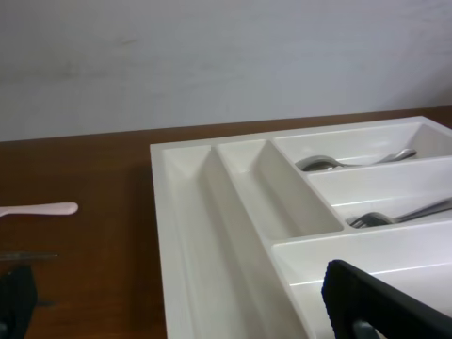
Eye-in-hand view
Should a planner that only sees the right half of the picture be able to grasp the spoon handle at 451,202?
yes
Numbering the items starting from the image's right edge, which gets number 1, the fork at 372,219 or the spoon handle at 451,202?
the spoon handle
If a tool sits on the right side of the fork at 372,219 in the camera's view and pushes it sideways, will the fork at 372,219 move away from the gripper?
no
